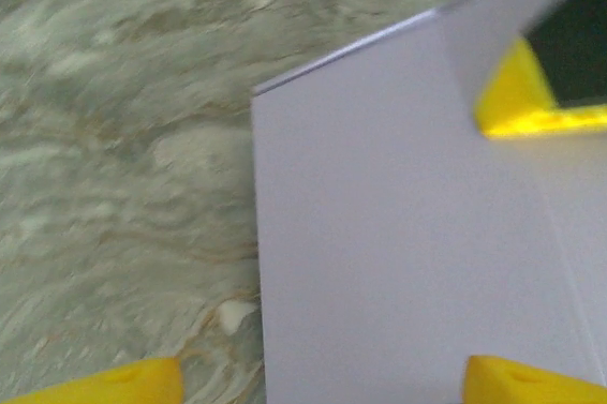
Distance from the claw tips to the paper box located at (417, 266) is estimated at 109 mm.
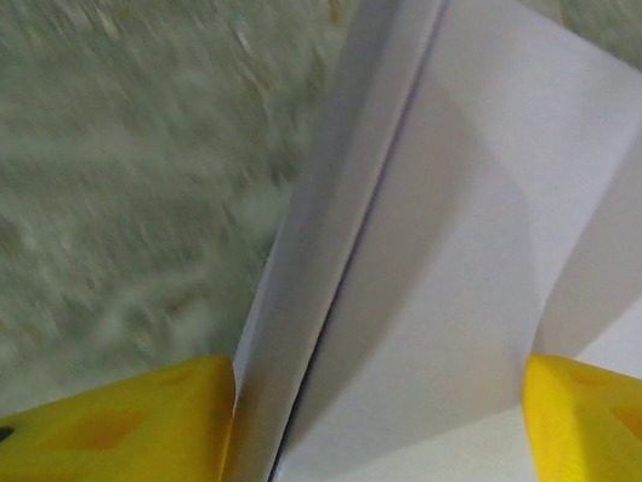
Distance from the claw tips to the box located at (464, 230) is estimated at 35 mm.
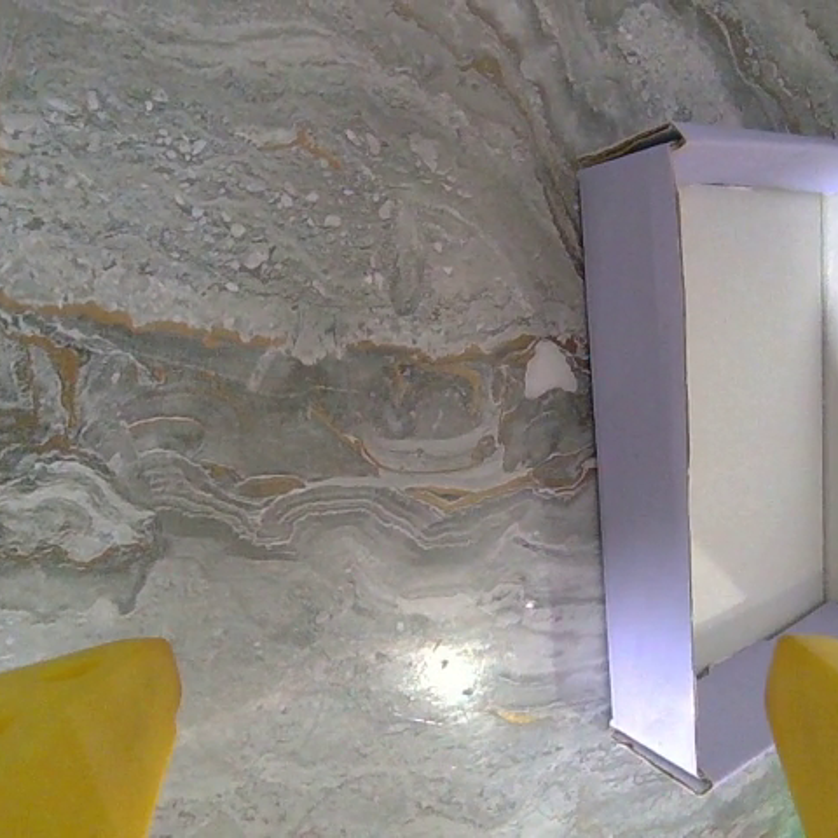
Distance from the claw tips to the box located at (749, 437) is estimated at 221 mm.
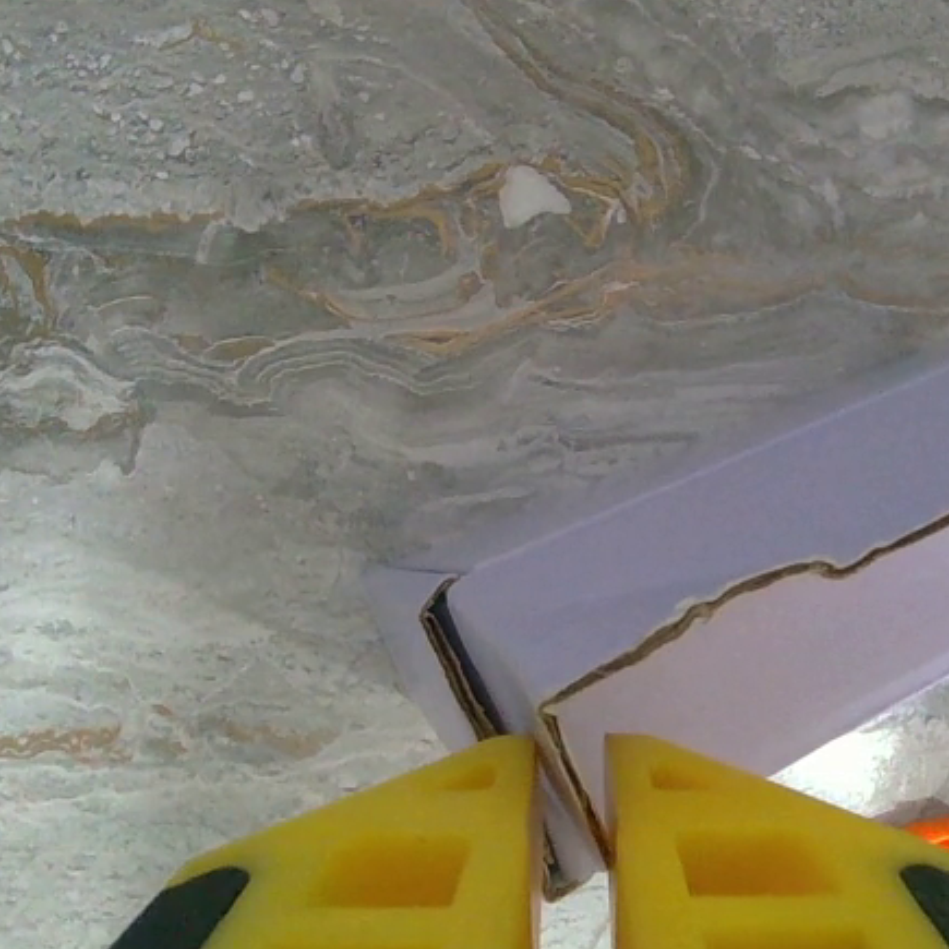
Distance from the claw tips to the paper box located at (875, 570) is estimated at 48 mm.
